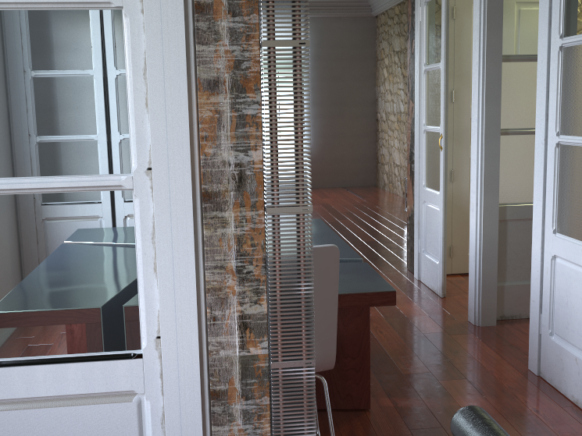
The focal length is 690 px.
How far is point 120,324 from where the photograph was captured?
1748mm

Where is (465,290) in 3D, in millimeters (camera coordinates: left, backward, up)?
(-1260, -5005, -525)

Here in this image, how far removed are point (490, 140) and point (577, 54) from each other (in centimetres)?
109

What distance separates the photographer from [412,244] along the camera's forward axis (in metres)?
5.51

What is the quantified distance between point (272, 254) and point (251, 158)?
24cm

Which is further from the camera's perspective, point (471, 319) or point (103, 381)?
point (471, 319)

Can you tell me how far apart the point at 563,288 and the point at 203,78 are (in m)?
2.20

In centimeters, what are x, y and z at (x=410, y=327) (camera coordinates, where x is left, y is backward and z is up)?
(-72, -419, -67)

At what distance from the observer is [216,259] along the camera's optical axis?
1713 millimetres

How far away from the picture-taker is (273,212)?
5.53 feet

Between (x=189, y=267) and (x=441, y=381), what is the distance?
6.69 feet

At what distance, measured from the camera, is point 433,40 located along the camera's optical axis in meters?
4.81

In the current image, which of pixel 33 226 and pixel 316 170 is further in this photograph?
pixel 316 170

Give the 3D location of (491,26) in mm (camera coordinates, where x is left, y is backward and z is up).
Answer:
(-1140, -3914, 1087)

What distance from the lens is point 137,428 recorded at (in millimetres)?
1791

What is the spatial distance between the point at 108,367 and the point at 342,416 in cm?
152

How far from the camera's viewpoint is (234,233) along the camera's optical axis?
171 centimetres

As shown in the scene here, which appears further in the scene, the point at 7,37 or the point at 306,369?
the point at 306,369

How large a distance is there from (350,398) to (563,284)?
3.62 ft

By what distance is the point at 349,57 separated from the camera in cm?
1131

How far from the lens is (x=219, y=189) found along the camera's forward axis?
1.69 m

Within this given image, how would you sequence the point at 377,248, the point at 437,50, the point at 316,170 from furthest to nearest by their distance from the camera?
the point at 316,170 → the point at 377,248 → the point at 437,50

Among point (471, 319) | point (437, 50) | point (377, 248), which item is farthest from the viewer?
point (377, 248)
